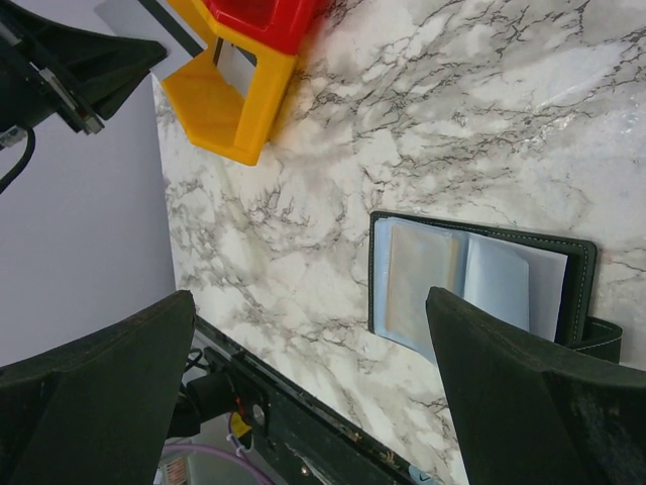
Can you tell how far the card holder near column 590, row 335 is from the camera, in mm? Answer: ~206 millimeters.
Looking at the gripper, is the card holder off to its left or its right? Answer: Right.
